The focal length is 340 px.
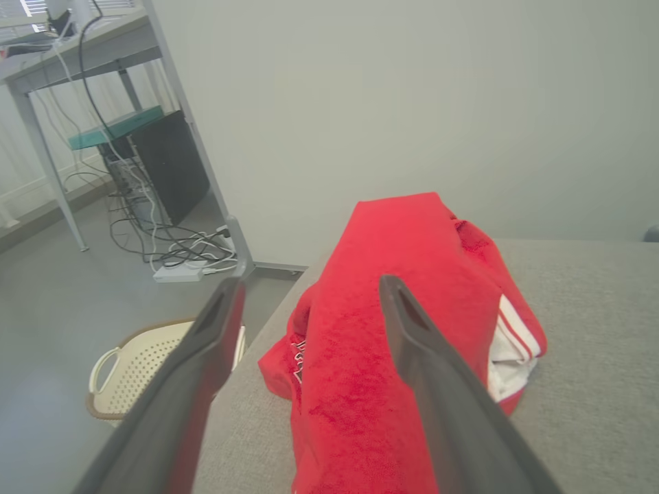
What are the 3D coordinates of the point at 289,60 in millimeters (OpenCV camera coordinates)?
(-74, -343, 628)

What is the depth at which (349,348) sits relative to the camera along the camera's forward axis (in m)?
0.202

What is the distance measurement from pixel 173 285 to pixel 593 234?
3.759ft

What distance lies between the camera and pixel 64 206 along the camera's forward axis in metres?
1.320

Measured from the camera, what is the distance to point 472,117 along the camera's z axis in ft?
1.887

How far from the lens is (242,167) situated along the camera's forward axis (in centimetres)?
80.6

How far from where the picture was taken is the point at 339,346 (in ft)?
0.674

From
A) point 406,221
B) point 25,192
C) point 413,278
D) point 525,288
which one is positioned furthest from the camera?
point 25,192

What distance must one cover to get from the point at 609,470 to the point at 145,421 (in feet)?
0.803

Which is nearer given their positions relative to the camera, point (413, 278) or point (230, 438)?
point (413, 278)

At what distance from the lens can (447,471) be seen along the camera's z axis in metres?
0.061

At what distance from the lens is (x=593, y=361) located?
239 millimetres

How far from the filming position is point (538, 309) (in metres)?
0.292

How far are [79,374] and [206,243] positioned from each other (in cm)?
61.4

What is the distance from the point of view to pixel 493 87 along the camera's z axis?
540 millimetres

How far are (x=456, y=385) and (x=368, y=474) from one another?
140 millimetres

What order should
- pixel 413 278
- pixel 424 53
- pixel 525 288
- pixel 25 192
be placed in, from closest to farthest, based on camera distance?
pixel 413 278 → pixel 525 288 → pixel 424 53 → pixel 25 192

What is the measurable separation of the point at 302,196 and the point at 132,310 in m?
0.710

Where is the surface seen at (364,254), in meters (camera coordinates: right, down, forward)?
(0.023, 0.005, 0.229)

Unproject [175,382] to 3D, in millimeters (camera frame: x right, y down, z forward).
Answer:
(-32, 28, 67)

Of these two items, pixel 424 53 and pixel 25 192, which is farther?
pixel 25 192

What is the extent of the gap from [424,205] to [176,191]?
4.880ft

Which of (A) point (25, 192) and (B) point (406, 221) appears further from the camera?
(A) point (25, 192)
